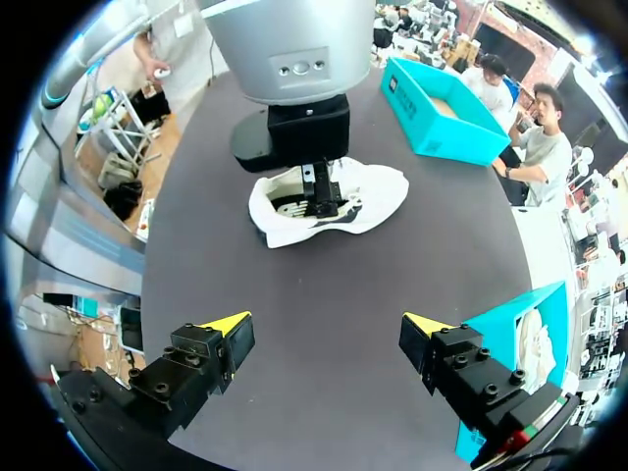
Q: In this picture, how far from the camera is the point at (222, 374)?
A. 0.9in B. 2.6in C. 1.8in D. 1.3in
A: B
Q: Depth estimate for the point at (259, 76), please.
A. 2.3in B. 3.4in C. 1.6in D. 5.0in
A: B
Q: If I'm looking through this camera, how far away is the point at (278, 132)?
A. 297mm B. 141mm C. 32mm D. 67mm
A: B
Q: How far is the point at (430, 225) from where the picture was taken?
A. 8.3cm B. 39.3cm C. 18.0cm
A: B
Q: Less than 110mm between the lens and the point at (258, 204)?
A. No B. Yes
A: A
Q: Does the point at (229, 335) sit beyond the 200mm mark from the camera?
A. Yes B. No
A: B
